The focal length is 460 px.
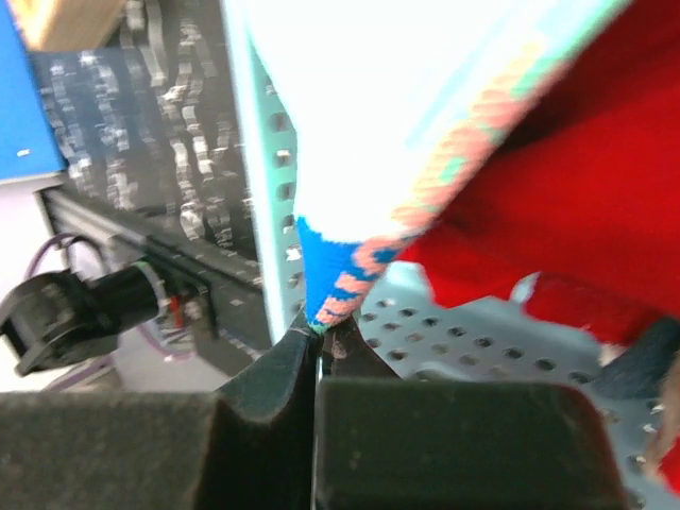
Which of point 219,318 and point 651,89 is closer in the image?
point 651,89

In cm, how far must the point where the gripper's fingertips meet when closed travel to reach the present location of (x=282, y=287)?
7.0

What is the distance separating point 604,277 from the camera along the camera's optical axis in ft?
0.340

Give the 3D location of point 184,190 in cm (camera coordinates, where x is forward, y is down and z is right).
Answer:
(40.8, -5.6, -13.7)

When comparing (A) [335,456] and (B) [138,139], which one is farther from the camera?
(B) [138,139]

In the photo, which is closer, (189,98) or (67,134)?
(189,98)

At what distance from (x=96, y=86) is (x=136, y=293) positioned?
20.6 cm

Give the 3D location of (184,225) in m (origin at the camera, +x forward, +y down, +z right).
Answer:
(0.434, -0.027, -0.146)

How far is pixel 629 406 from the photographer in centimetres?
17.4

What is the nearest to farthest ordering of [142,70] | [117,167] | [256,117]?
[256,117] < [142,70] < [117,167]

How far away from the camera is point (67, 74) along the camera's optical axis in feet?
1.579

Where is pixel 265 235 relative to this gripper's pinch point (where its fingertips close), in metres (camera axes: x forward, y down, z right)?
(0.056, -0.028, -0.028)

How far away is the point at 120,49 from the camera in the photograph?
390 mm

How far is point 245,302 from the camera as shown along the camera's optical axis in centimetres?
41.3

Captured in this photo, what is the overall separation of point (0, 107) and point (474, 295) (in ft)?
1.923

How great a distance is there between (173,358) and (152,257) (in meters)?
0.145

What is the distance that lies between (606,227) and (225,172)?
0.996 feet

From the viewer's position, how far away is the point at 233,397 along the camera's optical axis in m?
0.072

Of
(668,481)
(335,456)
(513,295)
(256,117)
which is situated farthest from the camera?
(513,295)

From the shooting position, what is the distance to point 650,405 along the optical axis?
0.172 metres

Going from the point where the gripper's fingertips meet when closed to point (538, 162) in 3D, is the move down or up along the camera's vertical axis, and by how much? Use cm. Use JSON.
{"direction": "up", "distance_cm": 3.9}

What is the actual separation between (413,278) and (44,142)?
0.522 meters

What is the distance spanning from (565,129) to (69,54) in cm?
51.1

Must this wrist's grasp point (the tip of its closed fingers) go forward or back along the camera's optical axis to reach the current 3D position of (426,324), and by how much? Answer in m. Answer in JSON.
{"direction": "forward", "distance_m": 0.090}

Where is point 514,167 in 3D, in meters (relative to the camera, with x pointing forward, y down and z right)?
(0.104, -0.020, 0.040)

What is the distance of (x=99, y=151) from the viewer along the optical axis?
497mm

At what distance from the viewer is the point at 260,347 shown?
1.390 ft
